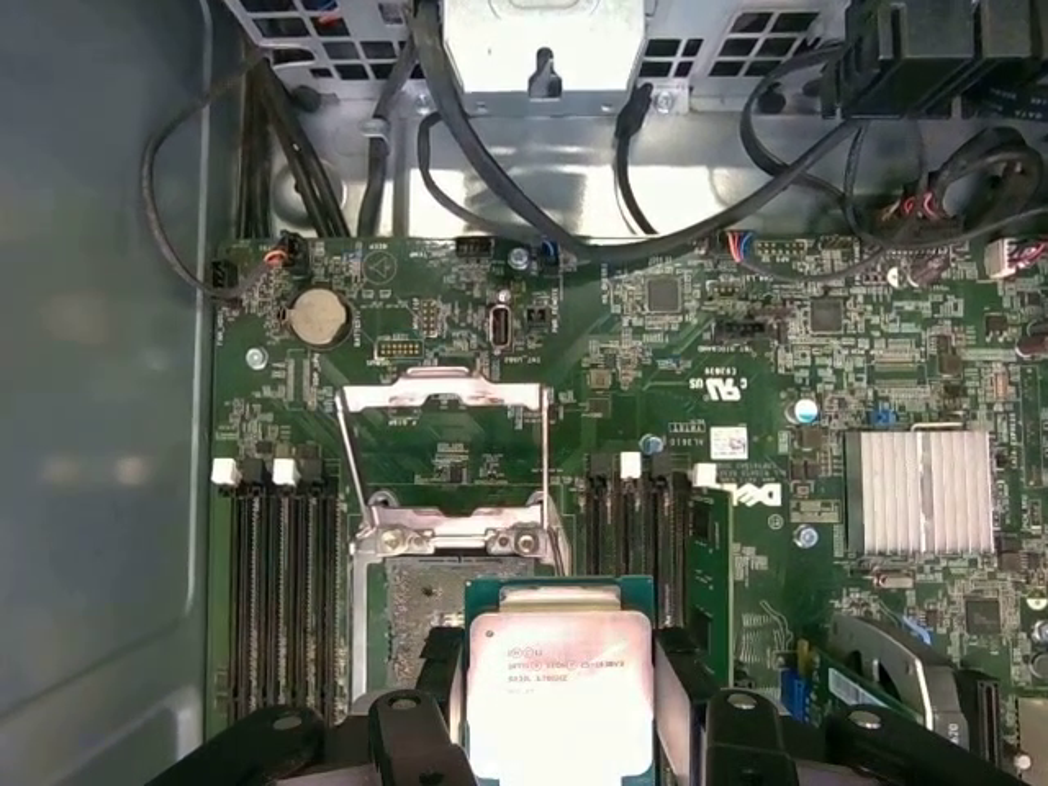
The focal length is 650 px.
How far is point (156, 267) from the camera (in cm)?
20.2
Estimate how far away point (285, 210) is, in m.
0.25
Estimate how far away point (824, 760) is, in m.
0.10
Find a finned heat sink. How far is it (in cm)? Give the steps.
Pixel: (912, 490)
Opposite edges: (848, 494), (992, 491)
Size in pixels = sqrt((992 - 848)^2 + (494 - 491)^2) = 144 px
Physical size: about 4.8 cm
Depth = focal length * physical size / size in pixels = 650 * 4.8 / 144 = 21.7 cm
